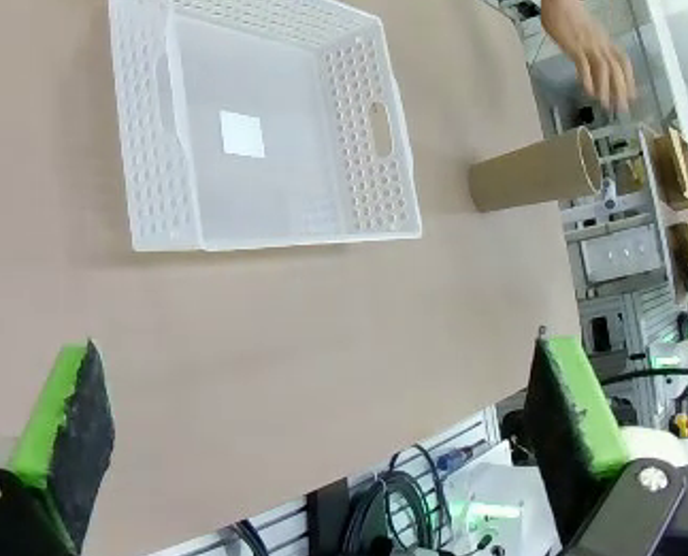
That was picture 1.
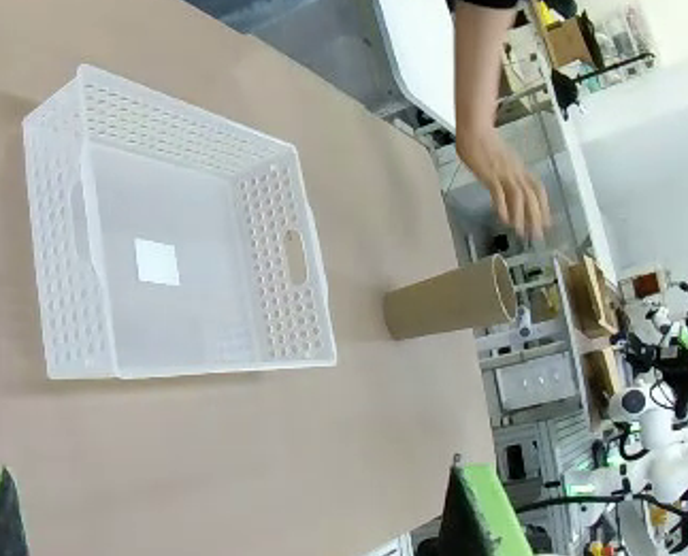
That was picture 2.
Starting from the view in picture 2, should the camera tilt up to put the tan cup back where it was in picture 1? No
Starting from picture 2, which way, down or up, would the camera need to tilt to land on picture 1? Down
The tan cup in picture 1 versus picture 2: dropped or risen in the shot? Risen
